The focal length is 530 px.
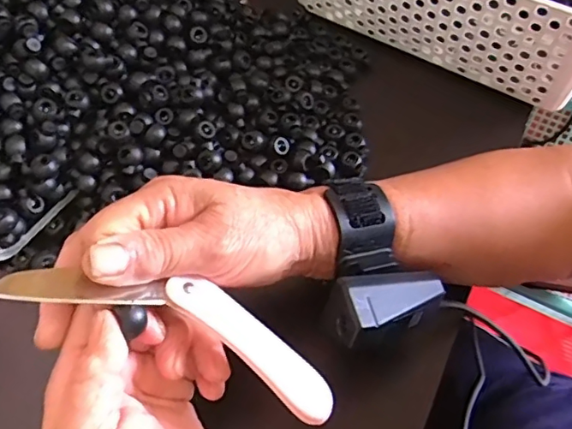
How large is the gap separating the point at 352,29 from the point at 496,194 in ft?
0.810

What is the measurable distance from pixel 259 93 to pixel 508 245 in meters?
0.225

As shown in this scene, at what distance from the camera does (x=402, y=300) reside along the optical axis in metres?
0.290

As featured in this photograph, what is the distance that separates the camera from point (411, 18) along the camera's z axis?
42.7cm

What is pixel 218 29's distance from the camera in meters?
0.442

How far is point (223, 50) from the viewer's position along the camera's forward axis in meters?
0.435

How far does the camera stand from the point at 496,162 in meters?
0.337

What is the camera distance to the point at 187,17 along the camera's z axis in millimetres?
432

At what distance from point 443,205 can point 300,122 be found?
0.150 m

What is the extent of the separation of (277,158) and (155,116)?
3.88 inches

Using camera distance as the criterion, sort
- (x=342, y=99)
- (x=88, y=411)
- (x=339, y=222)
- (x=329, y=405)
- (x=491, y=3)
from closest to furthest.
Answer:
1. (x=88, y=411)
2. (x=329, y=405)
3. (x=339, y=222)
4. (x=491, y=3)
5. (x=342, y=99)

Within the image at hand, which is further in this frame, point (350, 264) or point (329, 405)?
point (350, 264)

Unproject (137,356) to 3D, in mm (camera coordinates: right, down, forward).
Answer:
(-72, 68, 271)

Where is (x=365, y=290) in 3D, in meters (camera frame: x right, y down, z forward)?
(0.042, 0.039, 0.281)

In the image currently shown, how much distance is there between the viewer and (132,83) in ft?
1.321

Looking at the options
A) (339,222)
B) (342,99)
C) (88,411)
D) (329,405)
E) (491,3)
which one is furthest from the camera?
(342,99)

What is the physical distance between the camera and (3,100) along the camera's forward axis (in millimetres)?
379

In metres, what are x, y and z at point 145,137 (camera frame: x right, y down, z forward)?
(-0.104, -0.059, 0.397)

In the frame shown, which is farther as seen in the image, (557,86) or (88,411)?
(557,86)

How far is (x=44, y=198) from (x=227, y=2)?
227mm

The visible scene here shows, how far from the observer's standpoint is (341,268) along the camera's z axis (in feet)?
0.990

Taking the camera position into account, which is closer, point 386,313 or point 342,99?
point 386,313
